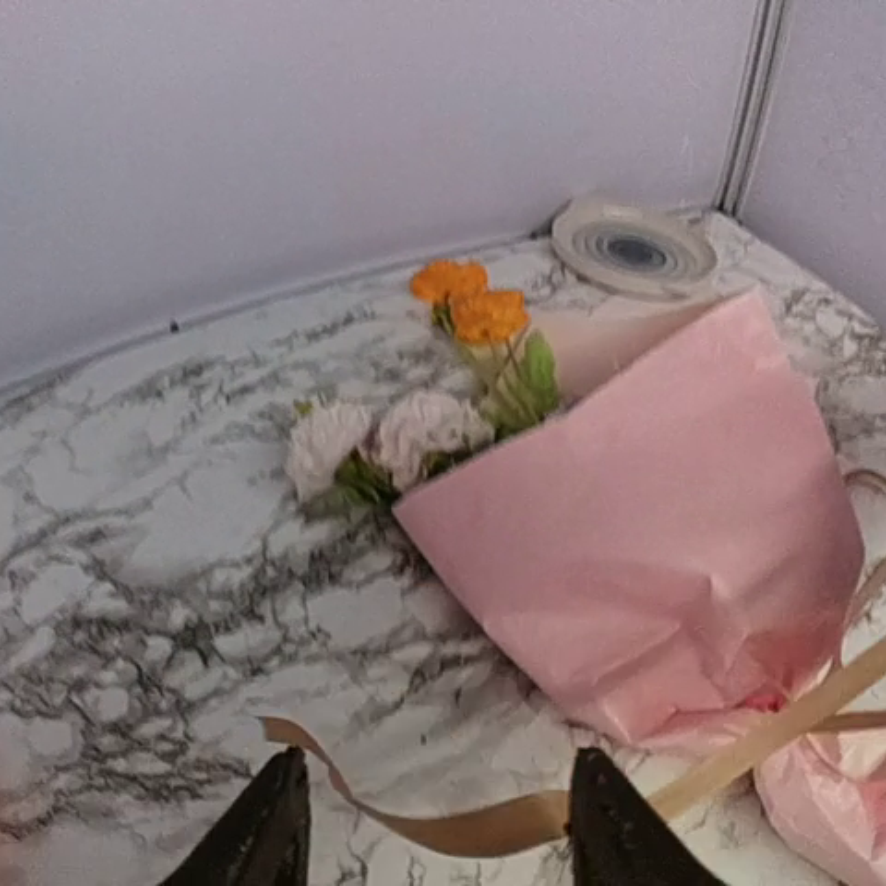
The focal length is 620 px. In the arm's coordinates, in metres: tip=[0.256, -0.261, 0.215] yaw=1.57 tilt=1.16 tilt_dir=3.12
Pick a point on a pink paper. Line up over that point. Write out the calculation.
Pink paper: at (656, 549)
Going straight down, the gripper lands at: (430, 868)
Error right in the picture ~ 0.107 m
Error up in the picture ~ 0.131 m
Picture right, in the arm's axes = (cos(yaw), sin(yaw)) = (cos(1.57), sin(1.57)) = (0.001, 1.000)
Picture up, in the arm's axes = (-sin(yaw), cos(yaw)) = (-1.000, 0.001)
Move = error right * picture right + error up * picture up = 0.107 * (0.001, 1.000) + 0.131 * (-1.000, 0.001) = (-0.131, 0.107) m
Goal = tip + move = (0.256, -0.261) + (-0.131, 0.107) = (0.125, -0.154) m
Length of the move = sqrt((-0.131)**2 + 0.107**2) = 0.169 m
Lined up before the move (within 0.02 m)? 0.169 >= 0.02, so no
